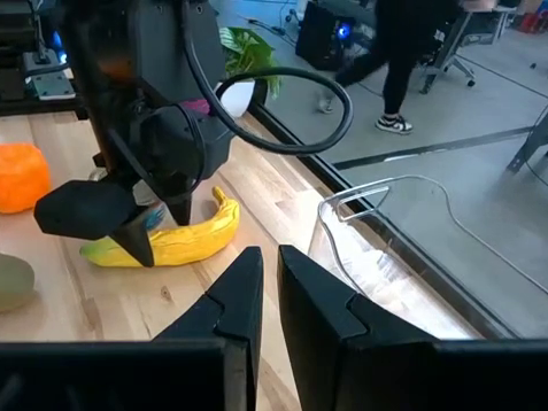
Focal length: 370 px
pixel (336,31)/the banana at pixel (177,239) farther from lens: pixel (336,31)
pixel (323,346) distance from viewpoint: 69 mm
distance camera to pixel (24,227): 362 mm
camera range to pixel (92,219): 235 mm
